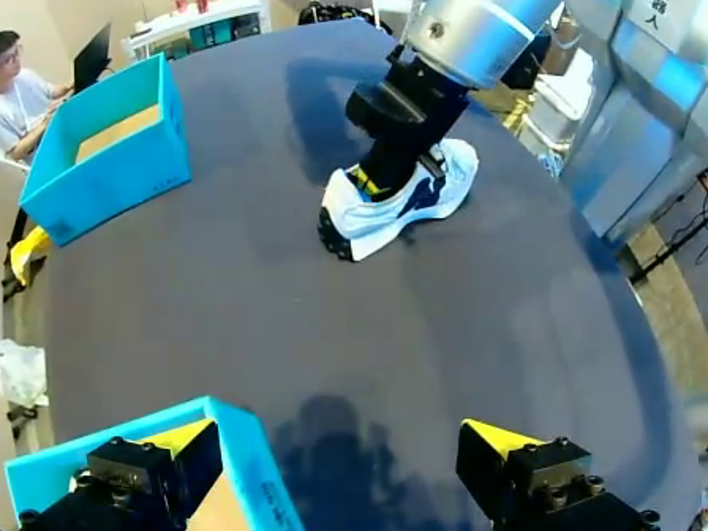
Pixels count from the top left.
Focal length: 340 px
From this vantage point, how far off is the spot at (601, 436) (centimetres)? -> 32.9 cm
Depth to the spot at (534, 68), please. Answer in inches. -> 82.8 in
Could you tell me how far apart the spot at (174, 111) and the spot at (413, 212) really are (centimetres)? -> 49.6 cm
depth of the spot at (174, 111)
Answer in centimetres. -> 53.8 cm
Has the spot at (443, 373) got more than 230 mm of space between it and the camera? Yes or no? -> Yes
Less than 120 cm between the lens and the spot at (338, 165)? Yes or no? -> Yes
